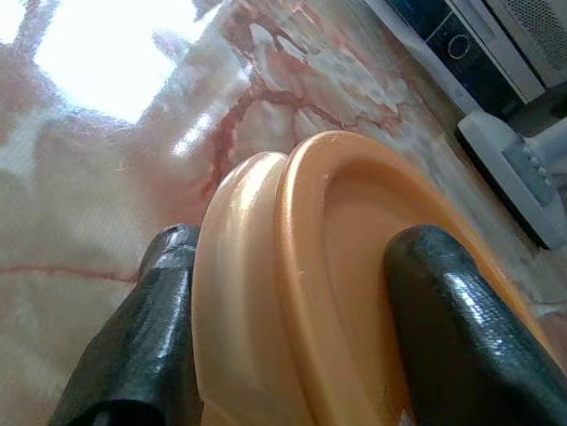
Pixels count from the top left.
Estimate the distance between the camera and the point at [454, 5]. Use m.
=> 0.776 meters
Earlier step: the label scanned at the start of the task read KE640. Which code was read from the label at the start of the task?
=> The label read KE640.
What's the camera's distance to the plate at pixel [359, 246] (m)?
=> 0.102 meters
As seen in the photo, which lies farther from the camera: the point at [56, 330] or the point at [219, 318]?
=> The point at [56, 330]
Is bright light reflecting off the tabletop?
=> Yes, there is a bright reflection on the shiny surface.
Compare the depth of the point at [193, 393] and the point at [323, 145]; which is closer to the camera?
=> The point at [193, 393]
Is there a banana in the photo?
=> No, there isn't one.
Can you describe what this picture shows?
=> Two dark gripper fingers hold an orange, round-rimmed dish over a glossy marble-patterned surface, with grey and white equipment in the upper right corner.
